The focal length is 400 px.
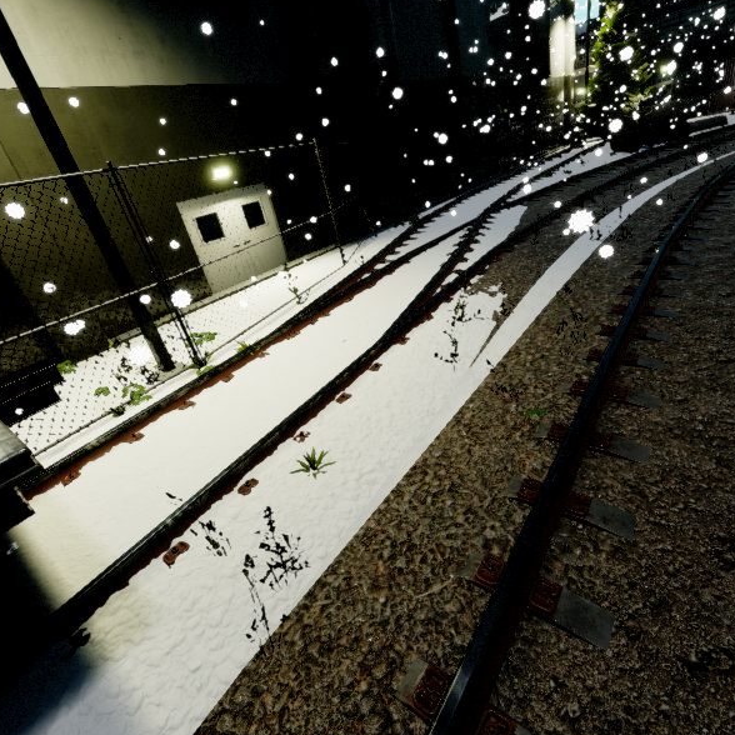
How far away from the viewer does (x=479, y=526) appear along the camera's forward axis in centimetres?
272

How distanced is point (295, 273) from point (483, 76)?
60.5 feet

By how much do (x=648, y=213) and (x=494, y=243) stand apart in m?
3.59

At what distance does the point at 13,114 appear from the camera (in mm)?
7666

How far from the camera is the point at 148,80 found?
9.35m

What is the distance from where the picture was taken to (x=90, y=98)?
8.55 meters

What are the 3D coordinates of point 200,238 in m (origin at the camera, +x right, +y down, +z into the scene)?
(-4.54, -3.53, 10.89)

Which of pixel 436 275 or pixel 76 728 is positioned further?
pixel 436 275

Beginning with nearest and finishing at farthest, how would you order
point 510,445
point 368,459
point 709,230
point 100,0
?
point 510,445, point 368,459, point 709,230, point 100,0

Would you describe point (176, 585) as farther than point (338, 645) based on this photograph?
Yes

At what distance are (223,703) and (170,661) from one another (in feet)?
1.35

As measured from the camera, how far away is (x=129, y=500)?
3.76 metres

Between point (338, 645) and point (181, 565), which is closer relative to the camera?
point (338, 645)

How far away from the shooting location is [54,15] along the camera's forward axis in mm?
7934

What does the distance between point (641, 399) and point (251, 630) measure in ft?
11.6

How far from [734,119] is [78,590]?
1447 inches

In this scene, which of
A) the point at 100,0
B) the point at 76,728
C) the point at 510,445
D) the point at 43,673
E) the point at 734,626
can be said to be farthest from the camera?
the point at 100,0

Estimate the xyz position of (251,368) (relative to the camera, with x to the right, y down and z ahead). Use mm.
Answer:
(-1697, 7, 5881)

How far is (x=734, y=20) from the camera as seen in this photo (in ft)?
92.1

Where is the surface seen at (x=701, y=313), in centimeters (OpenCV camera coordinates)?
(387, -63, 461)

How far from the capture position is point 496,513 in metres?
2.78

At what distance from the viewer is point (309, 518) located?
313 centimetres

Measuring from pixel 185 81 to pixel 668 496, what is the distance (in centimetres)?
1269
